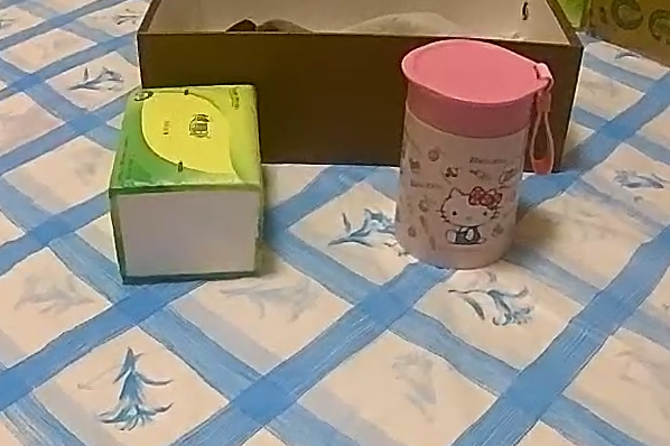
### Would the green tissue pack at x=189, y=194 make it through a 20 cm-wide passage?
yes

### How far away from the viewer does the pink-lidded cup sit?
49.9 cm

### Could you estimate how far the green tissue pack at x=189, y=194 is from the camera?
52.1 cm

